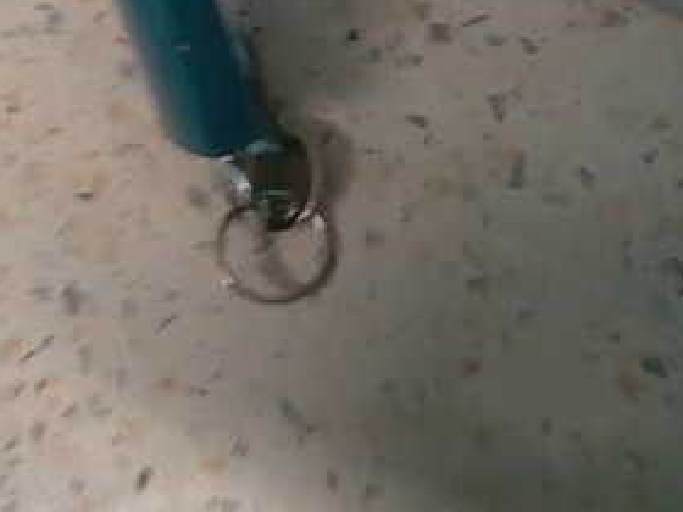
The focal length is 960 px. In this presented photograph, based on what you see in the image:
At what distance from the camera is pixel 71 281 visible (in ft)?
0.475

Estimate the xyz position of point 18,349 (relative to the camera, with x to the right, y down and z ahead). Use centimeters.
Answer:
(-5.2, 1.5, 14.8)

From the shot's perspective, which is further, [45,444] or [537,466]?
[45,444]

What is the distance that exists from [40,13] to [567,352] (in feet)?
0.313

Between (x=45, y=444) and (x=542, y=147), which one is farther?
(x=45, y=444)

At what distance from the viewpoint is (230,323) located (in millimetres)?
135

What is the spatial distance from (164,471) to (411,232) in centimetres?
5.0

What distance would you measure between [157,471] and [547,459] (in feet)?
0.179

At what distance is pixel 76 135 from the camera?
0.146 m

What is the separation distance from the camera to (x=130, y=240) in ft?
0.464

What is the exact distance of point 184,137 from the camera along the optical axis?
0.117 meters

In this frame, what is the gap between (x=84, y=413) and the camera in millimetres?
143

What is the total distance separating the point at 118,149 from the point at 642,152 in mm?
73

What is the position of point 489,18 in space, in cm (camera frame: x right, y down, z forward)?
(1.8, -3.0, 12.5)

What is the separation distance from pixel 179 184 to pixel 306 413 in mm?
38

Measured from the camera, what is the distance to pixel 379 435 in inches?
5.02

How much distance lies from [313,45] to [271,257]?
3.0 cm

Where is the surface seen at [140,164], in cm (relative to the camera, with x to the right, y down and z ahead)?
(-3.0, -1.4, 14.1)

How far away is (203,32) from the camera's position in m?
0.109

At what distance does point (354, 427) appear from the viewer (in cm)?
12.9
